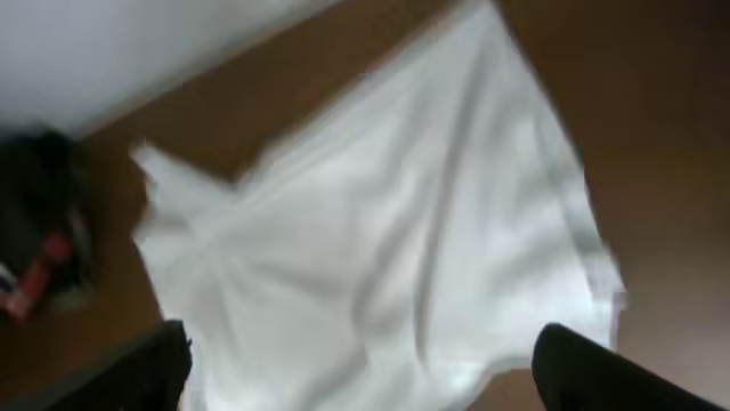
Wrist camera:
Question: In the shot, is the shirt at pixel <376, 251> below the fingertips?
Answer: No.

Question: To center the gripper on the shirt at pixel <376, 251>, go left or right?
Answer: Right.

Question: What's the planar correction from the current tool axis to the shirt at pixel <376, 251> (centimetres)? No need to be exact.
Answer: Right: 2 centimetres and down: 17 centimetres.

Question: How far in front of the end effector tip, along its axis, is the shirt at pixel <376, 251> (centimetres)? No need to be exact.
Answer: 32 centimetres.

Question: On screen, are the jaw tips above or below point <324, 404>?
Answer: Above.

